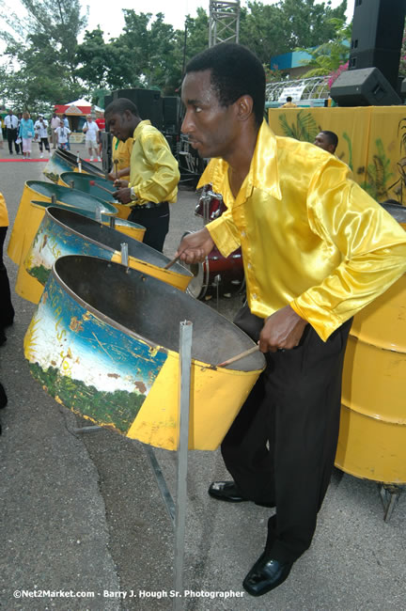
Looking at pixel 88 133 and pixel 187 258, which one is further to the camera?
pixel 88 133

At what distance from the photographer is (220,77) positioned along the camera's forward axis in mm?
1010

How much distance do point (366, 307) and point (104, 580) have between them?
1.08 metres

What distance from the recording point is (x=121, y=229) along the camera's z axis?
2.31 m

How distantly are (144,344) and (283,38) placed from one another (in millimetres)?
37097

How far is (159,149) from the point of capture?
9.53 feet

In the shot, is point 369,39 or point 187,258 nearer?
point 187,258

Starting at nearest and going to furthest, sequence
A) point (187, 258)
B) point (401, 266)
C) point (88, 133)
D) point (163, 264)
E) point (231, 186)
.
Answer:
point (401, 266)
point (231, 186)
point (187, 258)
point (163, 264)
point (88, 133)

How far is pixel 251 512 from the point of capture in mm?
1639

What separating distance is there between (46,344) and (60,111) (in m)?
24.6

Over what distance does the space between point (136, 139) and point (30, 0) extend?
48497mm

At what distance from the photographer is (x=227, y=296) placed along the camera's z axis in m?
3.54

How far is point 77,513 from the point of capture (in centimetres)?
161

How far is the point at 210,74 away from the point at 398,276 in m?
0.57

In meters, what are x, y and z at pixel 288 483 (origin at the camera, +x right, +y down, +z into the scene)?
(0.22, 0.46, 1.24)

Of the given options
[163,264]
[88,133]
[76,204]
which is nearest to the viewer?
[163,264]

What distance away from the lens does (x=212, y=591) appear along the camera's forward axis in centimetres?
135

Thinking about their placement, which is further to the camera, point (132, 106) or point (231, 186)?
point (132, 106)

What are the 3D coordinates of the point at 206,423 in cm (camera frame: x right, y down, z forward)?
(1, 25, 102)

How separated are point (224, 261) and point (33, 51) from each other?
46108 millimetres

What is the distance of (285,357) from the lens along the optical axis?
1.15 meters

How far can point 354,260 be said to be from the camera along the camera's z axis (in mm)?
941

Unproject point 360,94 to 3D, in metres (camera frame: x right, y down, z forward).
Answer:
(1.31, -1.75, 4.02)
